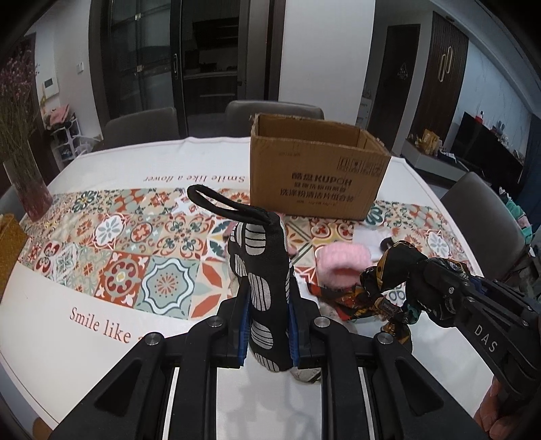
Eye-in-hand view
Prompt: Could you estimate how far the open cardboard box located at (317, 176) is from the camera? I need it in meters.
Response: 0.317 meters

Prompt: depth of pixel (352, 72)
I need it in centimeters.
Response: 101.3 centimeters

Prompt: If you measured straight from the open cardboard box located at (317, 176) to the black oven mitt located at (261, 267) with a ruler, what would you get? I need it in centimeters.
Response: 25.9 centimeters

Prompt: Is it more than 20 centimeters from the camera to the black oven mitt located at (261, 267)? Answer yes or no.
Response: No

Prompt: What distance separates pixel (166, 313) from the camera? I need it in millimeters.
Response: 245 millimeters

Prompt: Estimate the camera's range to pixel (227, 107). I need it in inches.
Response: 25.4 inches

